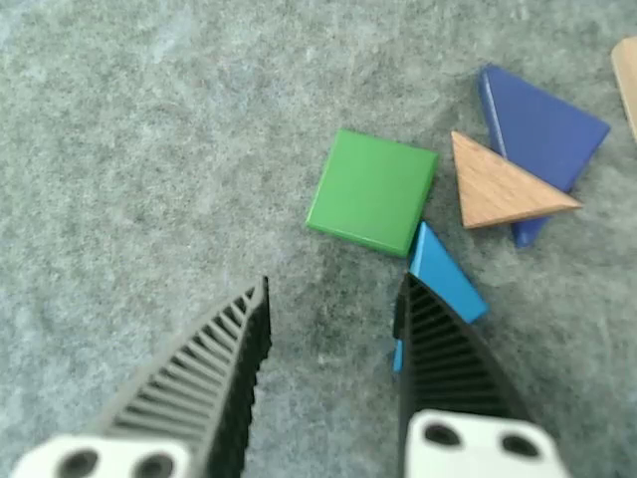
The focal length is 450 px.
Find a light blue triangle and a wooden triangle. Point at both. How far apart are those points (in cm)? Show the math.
Light blue triangle: pixel (443, 283), depth ≈ 12.5 cm
Wooden triangle: pixel (503, 189), depth ≈ 12.6 cm
Gap in the image plane ≈ 3.1 cm
Depth gap = 12.6 - 12.5 = 0.1 cm
Distance = sqrt(gap in the image plane^2 + depth gap^2) = sqrt(3.1^2 + 0.1^2) = 3.1 cm
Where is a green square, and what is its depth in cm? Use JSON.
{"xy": [372, 189], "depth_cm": 13.6}
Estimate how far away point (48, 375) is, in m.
0.141
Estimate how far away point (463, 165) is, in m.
0.135
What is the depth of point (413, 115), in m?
0.149
